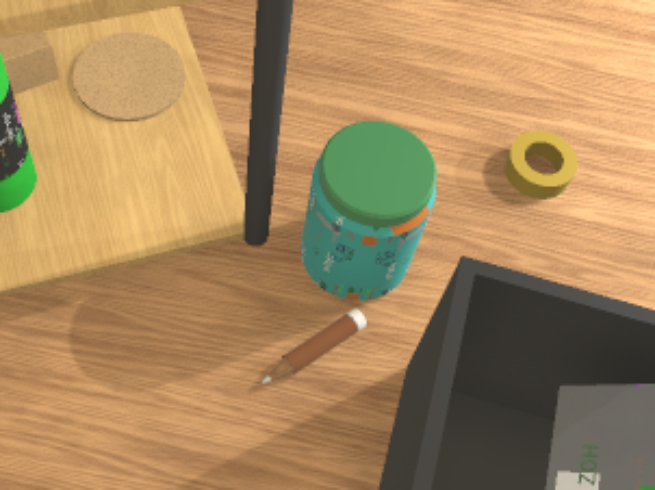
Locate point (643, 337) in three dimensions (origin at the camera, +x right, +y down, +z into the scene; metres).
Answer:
(0.176, 0.051, 0.527)

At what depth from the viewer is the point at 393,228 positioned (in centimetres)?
60.0

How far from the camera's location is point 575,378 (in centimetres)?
59.3

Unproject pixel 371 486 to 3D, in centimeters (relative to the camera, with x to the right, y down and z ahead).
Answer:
(2.9, 16.1, 62.4)

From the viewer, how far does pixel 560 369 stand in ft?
1.929

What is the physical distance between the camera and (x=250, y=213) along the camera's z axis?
26.09 inches

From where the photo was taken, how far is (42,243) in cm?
67.4

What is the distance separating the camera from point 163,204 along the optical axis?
70.1 cm

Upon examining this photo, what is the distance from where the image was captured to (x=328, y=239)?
0.625m

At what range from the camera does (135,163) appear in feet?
2.350

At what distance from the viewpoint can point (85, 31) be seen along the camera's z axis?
77.5 centimetres
